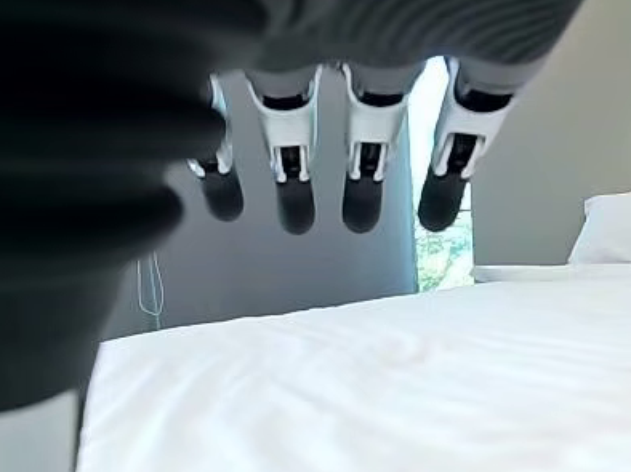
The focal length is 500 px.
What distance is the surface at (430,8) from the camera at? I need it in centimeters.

8.9

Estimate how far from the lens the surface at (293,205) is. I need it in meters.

0.201

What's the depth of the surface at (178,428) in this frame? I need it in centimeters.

35.1

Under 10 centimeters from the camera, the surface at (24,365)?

Yes

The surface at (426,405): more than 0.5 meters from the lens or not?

No

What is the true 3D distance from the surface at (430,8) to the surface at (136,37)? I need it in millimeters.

52

